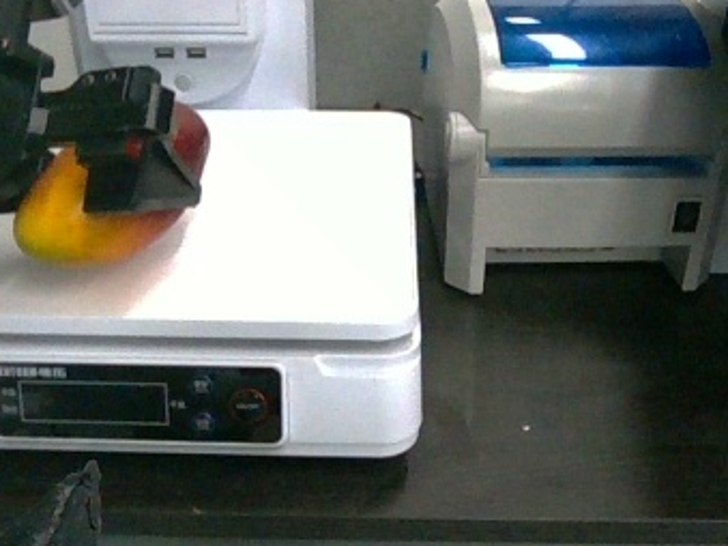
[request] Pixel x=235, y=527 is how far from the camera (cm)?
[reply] Somewhere near 39.6 cm.
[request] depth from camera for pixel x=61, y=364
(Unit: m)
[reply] 0.382 m or so.
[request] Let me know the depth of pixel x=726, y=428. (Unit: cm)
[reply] 45.0 cm from the camera.
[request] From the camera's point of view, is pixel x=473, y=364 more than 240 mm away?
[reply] Yes.
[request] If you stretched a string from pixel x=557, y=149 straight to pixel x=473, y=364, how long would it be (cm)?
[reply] That's roughly 14.0 cm.
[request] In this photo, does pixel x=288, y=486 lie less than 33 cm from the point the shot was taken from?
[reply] No.
